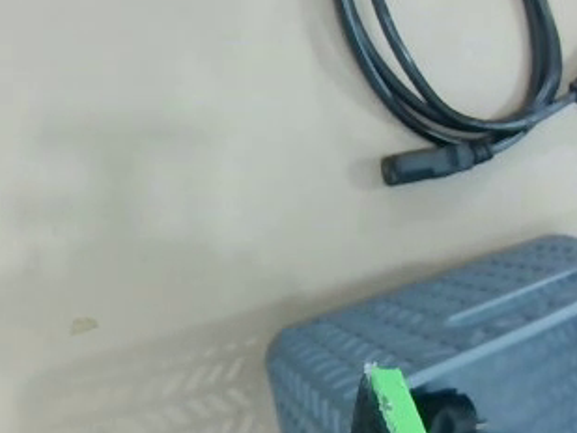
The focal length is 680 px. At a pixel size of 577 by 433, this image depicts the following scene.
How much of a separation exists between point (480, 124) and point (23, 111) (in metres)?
0.230

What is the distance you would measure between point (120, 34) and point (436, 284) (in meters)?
0.201

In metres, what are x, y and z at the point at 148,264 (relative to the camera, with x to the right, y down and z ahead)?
(-0.066, 0.023, 0.315)

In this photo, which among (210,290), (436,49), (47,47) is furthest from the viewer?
(436,49)

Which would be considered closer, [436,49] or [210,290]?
[210,290]

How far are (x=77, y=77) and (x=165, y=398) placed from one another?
160 mm

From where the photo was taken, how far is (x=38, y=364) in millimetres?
302

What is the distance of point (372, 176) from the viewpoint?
13.69 inches

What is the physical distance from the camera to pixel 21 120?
0.292 m

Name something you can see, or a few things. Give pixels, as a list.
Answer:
- power cord (449,12)

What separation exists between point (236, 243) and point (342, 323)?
0.064m

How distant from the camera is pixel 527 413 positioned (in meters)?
0.388

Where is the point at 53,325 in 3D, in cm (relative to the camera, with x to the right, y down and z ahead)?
(-10.9, 5.2, 30.3)

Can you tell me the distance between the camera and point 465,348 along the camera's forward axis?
0.235 m

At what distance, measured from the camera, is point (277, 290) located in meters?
0.336

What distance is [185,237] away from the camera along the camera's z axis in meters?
0.320

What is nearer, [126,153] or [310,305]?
[126,153]

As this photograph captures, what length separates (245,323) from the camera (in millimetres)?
332
